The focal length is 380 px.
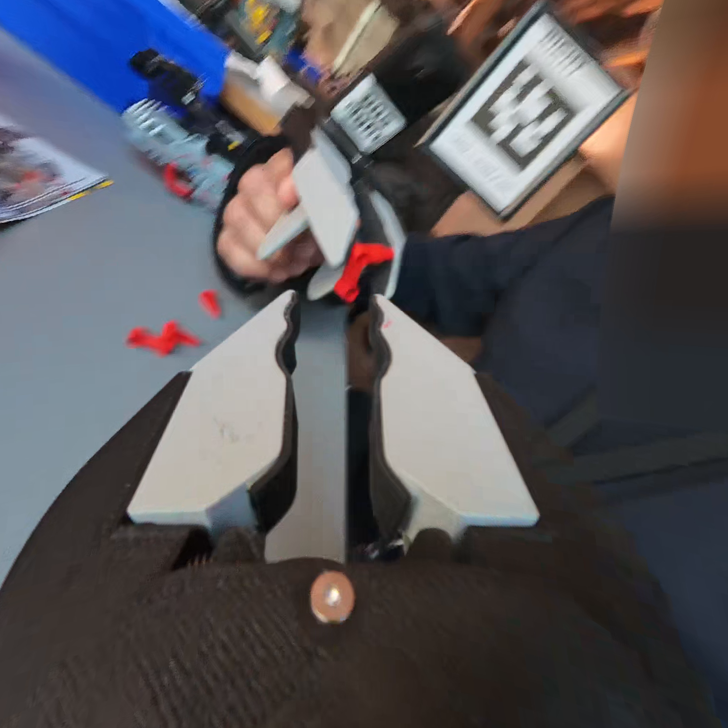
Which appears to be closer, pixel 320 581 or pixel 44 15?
pixel 320 581

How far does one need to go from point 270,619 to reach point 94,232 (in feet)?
0.915

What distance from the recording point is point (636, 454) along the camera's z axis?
259 mm

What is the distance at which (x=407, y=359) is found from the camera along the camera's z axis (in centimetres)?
10.0

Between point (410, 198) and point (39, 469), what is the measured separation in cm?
133.0

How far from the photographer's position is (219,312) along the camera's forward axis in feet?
0.876

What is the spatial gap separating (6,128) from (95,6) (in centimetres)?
18.8

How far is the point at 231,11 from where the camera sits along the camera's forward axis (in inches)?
27.38

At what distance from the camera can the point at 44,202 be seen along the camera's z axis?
0.222 metres

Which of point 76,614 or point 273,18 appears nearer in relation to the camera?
point 76,614

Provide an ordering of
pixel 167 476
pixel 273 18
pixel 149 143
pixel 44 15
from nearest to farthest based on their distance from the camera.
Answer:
pixel 167 476 → pixel 149 143 → pixel 44 15 → pixel 273 18

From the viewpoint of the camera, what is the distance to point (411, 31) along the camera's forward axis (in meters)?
0.198

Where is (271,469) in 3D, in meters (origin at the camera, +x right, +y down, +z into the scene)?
(-0.018, 0.019, 0.071)

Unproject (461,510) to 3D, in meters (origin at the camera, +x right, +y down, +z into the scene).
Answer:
(0.016, 0.024, 0.068)

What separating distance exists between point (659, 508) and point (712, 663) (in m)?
0.069

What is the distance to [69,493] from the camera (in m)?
0.065

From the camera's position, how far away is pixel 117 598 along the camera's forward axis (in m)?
0.053
